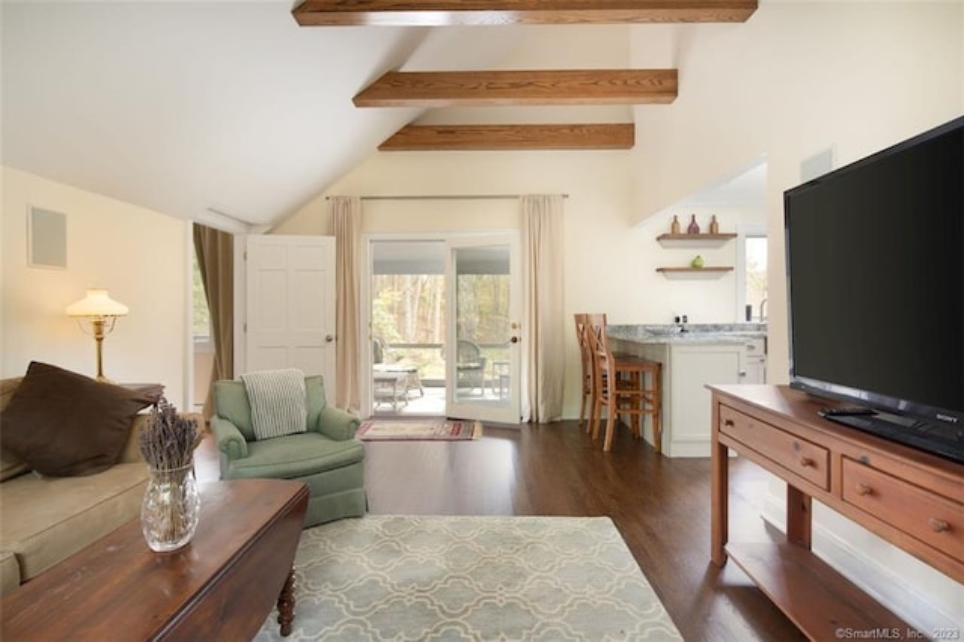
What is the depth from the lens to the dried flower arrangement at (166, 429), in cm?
131.9
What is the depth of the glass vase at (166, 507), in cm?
131.2
